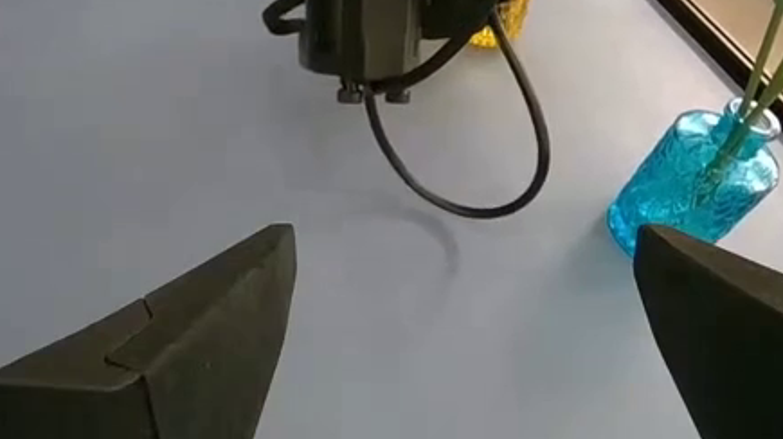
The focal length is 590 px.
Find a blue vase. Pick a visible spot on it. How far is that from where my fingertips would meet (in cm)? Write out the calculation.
Where the fingertips would meet: pixel (482, 255), depth ≈ 10.9 cm
Blue vase: pixel (699, 186), depth ≈ 31.7 cm
Forward = object depth - fingertip depth = 31.7 - 10.9 = 20.8 cm
Right of the fingertips ≈ 13.8 cm
Down from the fingertips ≈ -0.2 cm
Distance = √(forward² + right² + down²) = √(20.8² + 13.8² + (-0.2)²) = 25.0 cm
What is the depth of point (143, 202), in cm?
30.7
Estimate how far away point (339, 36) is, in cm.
25.8
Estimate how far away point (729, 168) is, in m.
0.310
